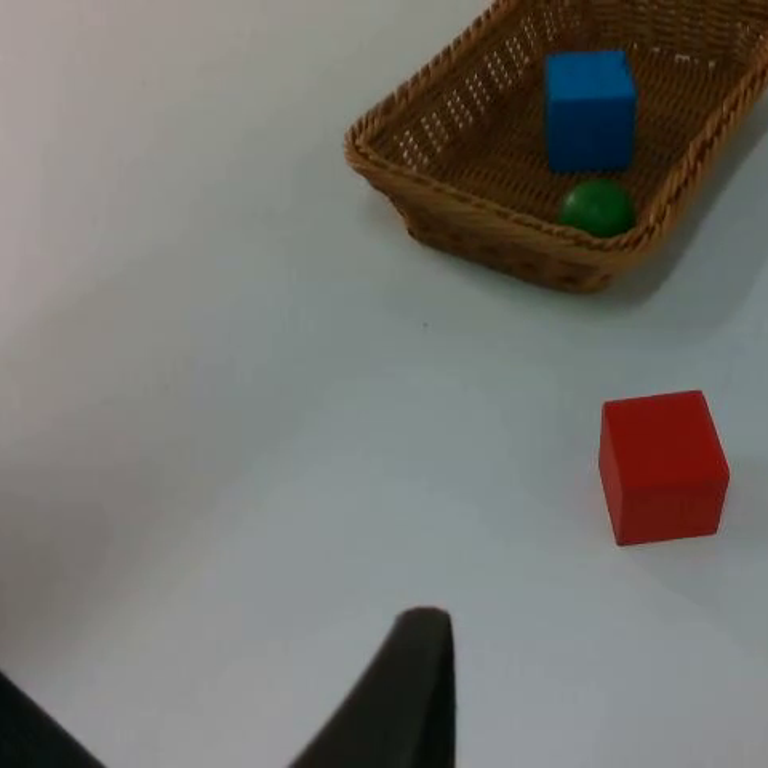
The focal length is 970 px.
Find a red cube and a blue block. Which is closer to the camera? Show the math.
Red cube: pixel (663, 456), depth ≈ 42.6 cm
Blue block: pixel (588, 87), depth ≈ 57.2 cm
Comparison: 42.6 < 57.2
Closer to the camera: red cube
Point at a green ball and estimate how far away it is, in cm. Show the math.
Location: (599, 207)
Endpoints: (560, 208), (632, 208)
Span in the image = 632 - 560 = 72 px
Physical span ≈ 3.9 cm
Distance = focal length * physical span / span in the image = 970 * 3.9 / 72 = 52.5 cm
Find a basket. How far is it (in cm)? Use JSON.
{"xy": [453, 148], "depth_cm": 61.8}
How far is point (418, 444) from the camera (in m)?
0.499
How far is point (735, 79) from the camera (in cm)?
67.7
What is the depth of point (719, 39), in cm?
67.7
